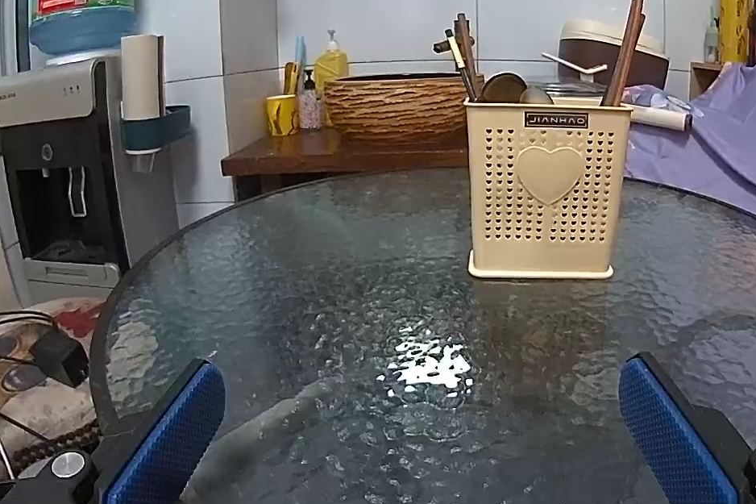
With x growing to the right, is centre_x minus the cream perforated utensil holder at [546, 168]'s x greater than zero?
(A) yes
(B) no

(B)

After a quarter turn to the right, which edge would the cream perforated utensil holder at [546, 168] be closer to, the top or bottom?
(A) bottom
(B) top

(A)

